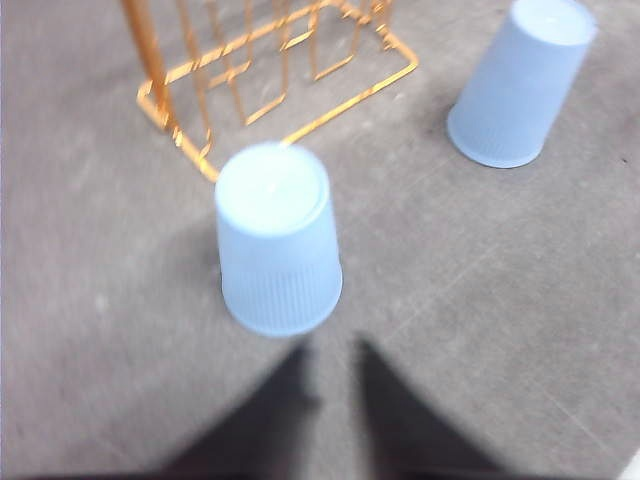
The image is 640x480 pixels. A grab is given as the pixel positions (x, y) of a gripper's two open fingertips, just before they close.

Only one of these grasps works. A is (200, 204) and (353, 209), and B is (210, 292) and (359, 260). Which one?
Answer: A

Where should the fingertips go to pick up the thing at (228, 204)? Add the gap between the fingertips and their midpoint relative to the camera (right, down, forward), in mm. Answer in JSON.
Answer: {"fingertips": [[200, 243], [349, 222]], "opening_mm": 82, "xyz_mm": [-31, -3, 251]}

